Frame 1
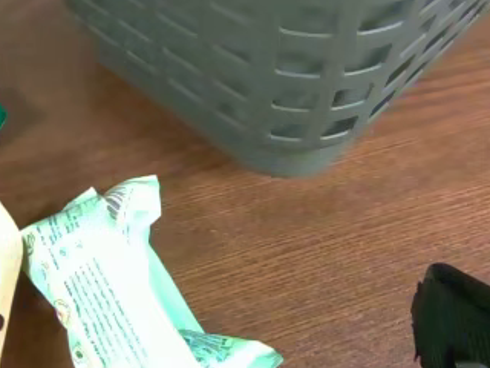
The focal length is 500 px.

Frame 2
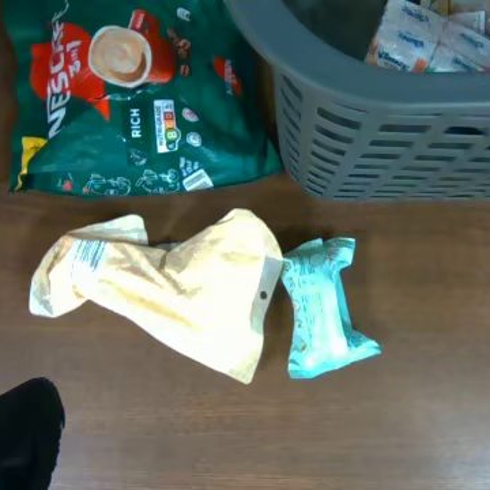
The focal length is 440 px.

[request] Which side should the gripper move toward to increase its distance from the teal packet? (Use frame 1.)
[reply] right
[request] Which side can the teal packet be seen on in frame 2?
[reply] right
